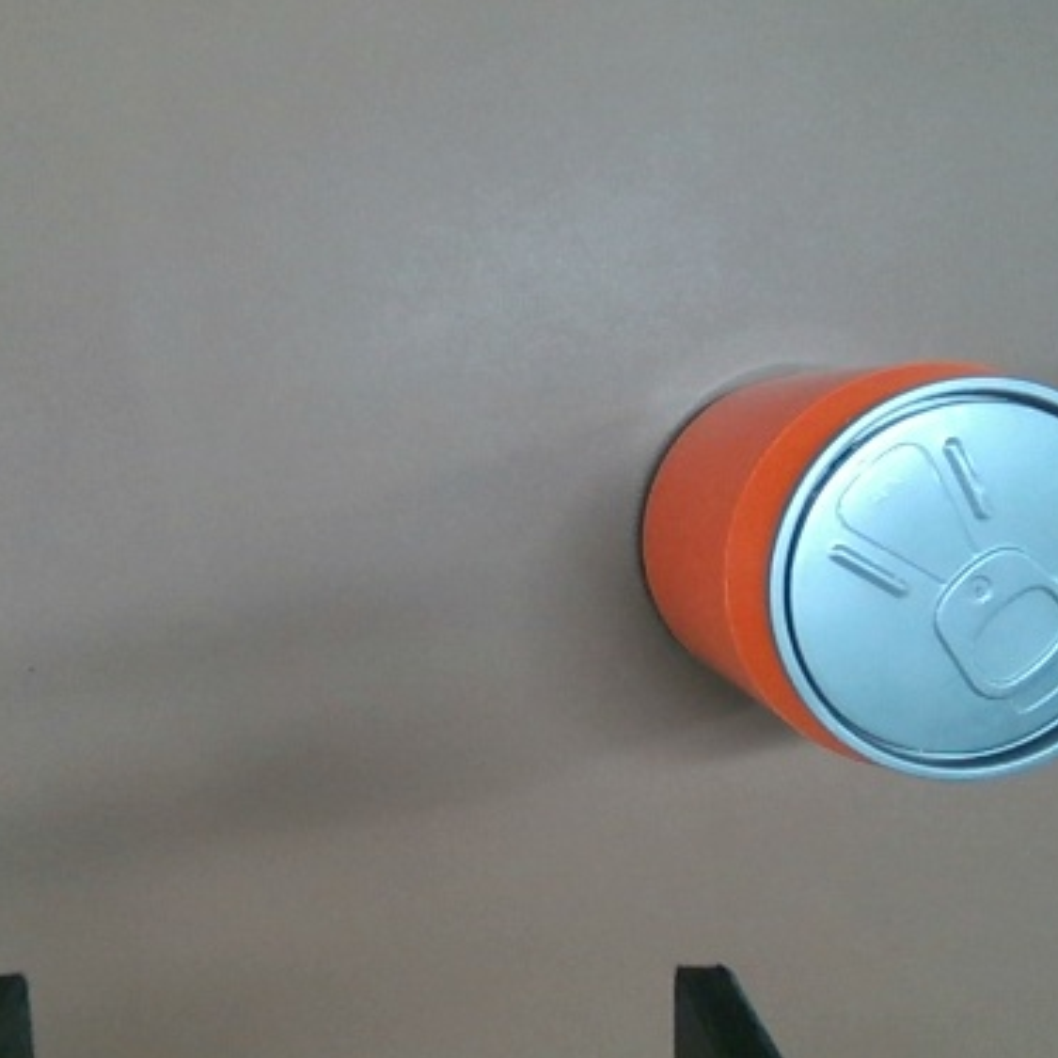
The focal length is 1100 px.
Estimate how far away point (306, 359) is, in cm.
61.1
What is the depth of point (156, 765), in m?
0.64
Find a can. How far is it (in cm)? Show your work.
Position in the image: (918, 554)
Edge pixels: (842, 753), (972, 364)
Apparent size = √((972 − 842)² + (753 − 364)²) = 410 px
True size ≈ 16.2 cm
Depth = focal length × true size ÷ apparent size = 1100 × 16.2 ÷ 410 = 43.5 cm
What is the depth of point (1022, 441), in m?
0.43
